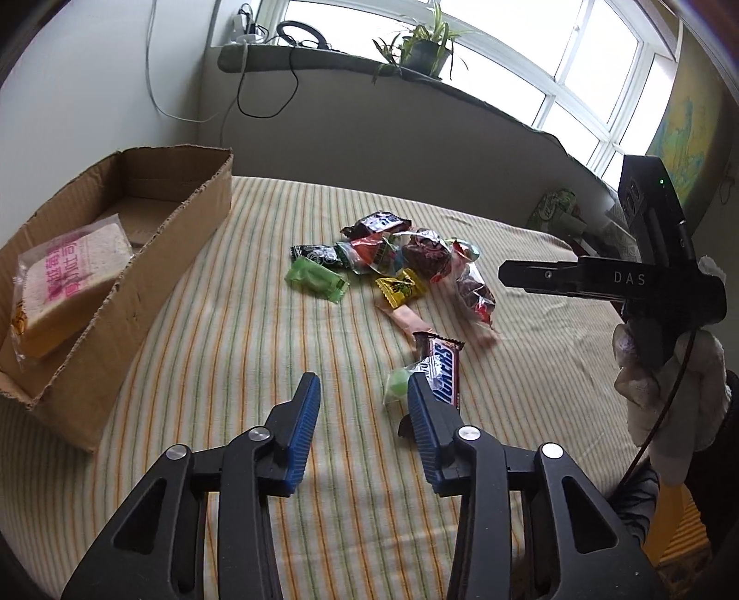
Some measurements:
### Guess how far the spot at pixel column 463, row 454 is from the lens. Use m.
0.068

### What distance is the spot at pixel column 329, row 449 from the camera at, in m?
0.137

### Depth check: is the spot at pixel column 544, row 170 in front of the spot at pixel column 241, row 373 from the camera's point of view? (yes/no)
No.

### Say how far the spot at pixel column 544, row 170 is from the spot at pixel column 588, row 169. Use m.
0.238

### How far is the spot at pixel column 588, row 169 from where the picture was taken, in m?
0.711

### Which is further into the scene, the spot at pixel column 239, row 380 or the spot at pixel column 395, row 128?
spot at pixel column 395, row 128

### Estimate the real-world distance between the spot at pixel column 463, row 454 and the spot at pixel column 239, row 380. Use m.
0.127

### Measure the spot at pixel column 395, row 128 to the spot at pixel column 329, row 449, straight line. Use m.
0.708

